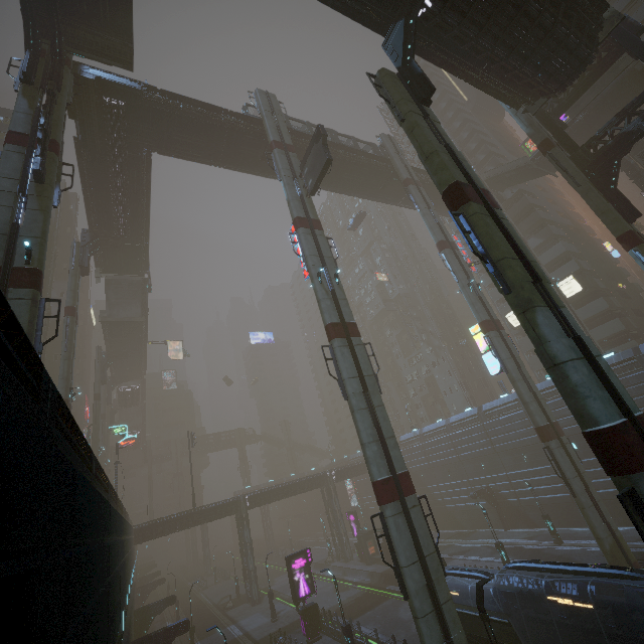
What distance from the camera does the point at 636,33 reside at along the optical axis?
70.5 ft

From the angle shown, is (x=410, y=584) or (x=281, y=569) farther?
(x=281, y=569)

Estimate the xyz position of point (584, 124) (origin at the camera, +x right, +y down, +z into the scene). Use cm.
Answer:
(2974, -2243, 3653)

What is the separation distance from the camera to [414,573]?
47.4ft

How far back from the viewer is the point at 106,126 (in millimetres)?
26406

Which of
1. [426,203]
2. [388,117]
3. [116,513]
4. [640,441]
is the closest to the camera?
[640,441]

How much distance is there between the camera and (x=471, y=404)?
60.4 meters

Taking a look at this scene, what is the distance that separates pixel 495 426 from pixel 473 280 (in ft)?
71.1

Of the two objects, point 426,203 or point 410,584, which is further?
point 426,203

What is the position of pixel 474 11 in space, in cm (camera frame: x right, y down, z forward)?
(708, -1442, 1495)

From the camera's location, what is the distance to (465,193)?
11.6 meters

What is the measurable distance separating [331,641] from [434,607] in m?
16.5

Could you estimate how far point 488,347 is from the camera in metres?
28.0

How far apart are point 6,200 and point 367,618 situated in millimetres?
40639

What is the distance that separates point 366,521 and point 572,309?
52.8 meters

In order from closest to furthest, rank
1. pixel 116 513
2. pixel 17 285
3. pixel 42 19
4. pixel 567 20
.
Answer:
pixel 116 513 → pixel 17 285 → pixel 567 20 → pixel 42 19

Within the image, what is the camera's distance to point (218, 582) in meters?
58.0

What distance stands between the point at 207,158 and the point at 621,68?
37715 millimetres

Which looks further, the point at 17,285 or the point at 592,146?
the point at 592,146

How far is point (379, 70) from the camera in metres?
15.4

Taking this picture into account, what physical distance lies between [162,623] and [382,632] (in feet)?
113

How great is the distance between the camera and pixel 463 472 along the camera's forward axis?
146 ft

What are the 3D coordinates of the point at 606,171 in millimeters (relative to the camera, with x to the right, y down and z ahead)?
(18608, -9847, 21078)
